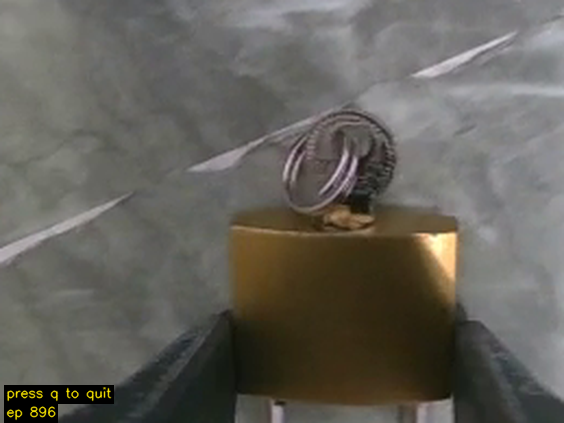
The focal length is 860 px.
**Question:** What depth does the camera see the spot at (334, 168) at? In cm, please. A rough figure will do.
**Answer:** about 14 centimeters

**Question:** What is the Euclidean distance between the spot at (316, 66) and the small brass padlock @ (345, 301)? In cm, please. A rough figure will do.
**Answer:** about 4 centimeters

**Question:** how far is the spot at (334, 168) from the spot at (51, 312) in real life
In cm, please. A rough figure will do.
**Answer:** about 6 centimeters

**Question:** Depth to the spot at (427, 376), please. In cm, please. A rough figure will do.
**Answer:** about 14 centimeters

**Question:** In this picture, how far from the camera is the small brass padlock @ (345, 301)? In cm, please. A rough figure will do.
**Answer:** about 14 centimeters

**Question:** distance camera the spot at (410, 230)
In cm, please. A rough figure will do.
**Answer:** about 14 centimeters

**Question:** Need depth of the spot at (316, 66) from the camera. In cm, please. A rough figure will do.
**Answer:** about 14 centimeters

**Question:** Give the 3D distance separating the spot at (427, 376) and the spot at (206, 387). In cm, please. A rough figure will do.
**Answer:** about 4 centimeters

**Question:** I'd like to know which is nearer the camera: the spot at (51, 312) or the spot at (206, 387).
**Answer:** the spot at (206, 387)

